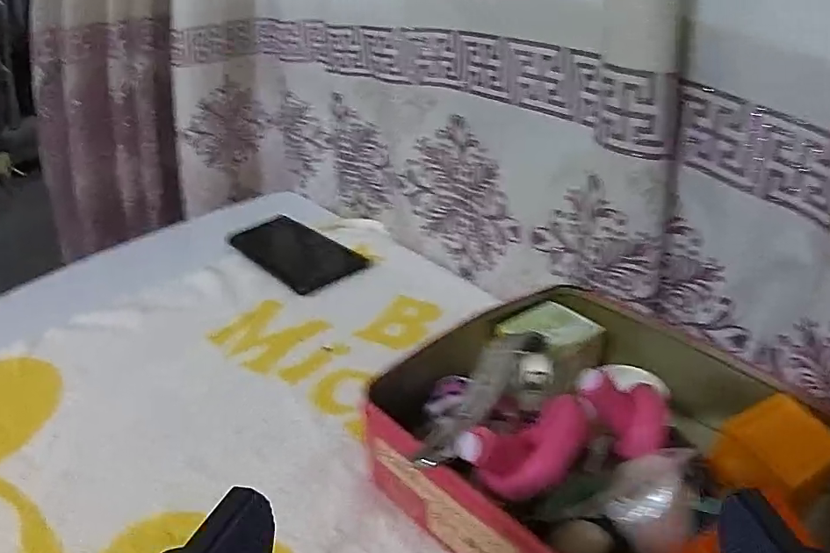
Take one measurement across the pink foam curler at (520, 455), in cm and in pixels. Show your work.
Actual size: about 5.3 cm
Opposite edges: (476, 473), (590, 428)
Size in pixels = sqrt((590 - 476)^2 + (473 - 428)^2) = 123 px
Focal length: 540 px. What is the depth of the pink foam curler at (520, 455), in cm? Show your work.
Depth = focal length * actual size / size in pixels = 540 * 5.3 / 123 = 23.3 cm
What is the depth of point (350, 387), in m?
0.351
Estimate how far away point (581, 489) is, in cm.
23.0
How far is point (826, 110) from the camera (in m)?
0.218
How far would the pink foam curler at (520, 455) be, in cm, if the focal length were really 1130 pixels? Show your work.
Depth = focal length * actual size / size in pixels = 1130 * 5.3 / 123 = 48.7 cm
